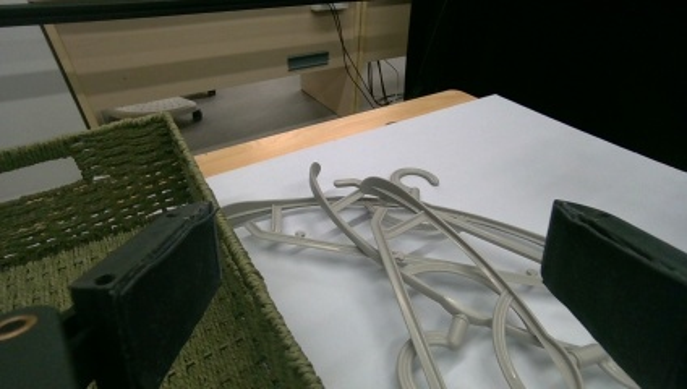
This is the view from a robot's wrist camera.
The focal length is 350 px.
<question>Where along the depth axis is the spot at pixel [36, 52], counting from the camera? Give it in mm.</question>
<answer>1057 millimetres or so.</answer>
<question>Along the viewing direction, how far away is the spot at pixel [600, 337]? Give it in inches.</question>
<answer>About 3.0 inches.</answer>
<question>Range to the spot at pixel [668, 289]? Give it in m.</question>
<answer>It's 0.061 metres away.</answer>
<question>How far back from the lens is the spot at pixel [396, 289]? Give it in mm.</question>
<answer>About 308 millimetres from the camera.</answer>
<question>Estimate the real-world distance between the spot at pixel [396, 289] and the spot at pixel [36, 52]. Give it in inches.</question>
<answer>Just about 52.5 inches.</answer>
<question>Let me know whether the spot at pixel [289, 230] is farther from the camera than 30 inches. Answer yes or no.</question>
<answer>no</answer>
